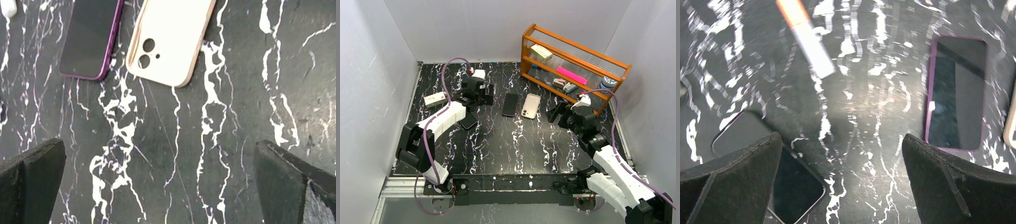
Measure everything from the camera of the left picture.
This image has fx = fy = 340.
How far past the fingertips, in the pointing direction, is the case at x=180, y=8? 208mm
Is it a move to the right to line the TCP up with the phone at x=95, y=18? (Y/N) N
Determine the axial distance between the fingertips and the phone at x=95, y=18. 246mm
